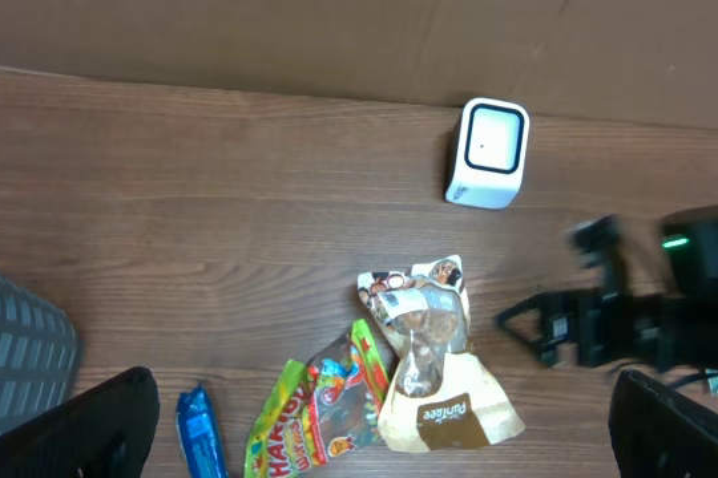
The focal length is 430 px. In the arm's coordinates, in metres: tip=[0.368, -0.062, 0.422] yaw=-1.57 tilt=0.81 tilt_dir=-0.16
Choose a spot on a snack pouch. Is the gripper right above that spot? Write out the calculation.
Snack pouch: at (317, 422)
Spot straight below the gripper: (317, 393)
Error right in the picture ≈ 0.002 m
Error up in the picture ≈ -0.029 m
Picture right, in the arm's axes = (cos(yaw), sin(yaw)) = (cos(-1.57), sin(-1.57)) = (0.001, -1.000)
Picture up, in the arm's axes = (-sin(yaw), cos(yaw)) = (1.000, 0.001)
Move = error right * picture right + error up * picture up = 0.002 * (0.001, -1.000) + (-0.029) * (1.000, 0.001) = (-0.029, -0.002) m
Goal = tip + move = (0.368, -0.062) + (-0.029, -0.002) = (0.339, -0.064) m
Length of the move = sqrt((-0.029)^2 + (-0.002)^2) = 0.029 m
Lined up (within 0.02 m)? 0.029 >= 0.02, so no
